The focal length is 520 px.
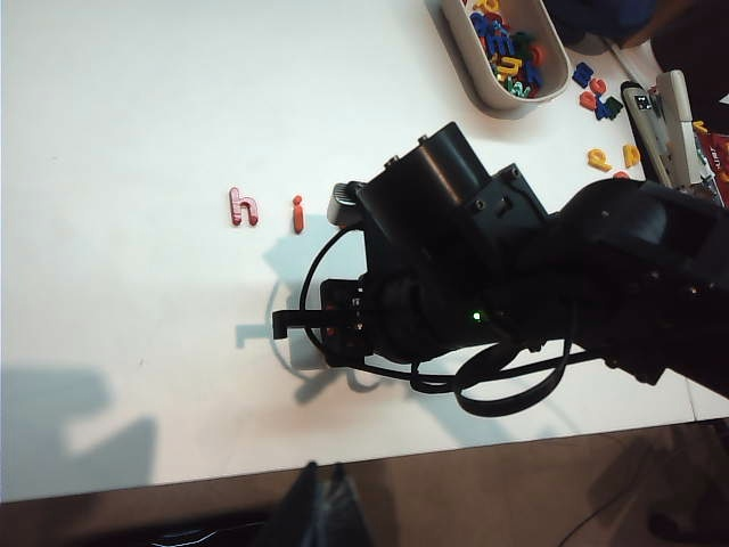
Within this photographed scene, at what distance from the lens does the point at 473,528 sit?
1.221 metres

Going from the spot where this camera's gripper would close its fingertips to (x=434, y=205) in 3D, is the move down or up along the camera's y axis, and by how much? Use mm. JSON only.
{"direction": "up", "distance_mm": 69}

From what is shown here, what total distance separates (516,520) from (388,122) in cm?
111.2

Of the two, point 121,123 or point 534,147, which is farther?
point 534,147

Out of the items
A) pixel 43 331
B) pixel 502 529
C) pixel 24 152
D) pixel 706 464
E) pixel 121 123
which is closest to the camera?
pixel 43 331

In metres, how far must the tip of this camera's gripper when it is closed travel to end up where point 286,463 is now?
0.319

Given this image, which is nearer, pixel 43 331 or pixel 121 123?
pixel 43 331

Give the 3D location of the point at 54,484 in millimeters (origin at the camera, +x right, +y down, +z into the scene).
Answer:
(-205, 134, 331)

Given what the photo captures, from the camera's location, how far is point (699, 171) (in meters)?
0.652

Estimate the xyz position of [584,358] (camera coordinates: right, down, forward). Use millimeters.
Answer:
(87, 34, 215)

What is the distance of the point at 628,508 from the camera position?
1.409m

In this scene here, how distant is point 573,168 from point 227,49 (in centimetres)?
40.5

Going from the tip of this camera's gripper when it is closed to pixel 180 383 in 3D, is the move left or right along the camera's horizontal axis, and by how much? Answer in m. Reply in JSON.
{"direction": "left", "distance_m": 0.132}

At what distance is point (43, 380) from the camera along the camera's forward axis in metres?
0.345

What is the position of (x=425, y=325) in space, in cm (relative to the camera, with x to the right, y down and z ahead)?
(2.9, 2.8, 29.1)

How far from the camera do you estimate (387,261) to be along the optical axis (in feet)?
1.088

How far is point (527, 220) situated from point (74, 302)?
0.311 meters

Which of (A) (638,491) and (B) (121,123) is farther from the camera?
(A) (638,491)

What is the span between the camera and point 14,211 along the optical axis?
365 mm

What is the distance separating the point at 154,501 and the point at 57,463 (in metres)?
0.725

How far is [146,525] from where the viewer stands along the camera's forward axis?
947 millimetres

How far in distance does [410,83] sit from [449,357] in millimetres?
290

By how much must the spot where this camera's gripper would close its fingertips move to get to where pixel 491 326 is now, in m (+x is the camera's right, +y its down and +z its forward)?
(0.064, -0.014, 0.145)

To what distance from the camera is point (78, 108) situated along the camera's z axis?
40.3 centimetres

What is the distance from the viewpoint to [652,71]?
743 mm

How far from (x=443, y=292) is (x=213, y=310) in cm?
21.9

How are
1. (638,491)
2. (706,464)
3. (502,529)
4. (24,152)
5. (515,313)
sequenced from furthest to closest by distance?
(706,464), (638,491), (502,529), (24,152), (515,313)
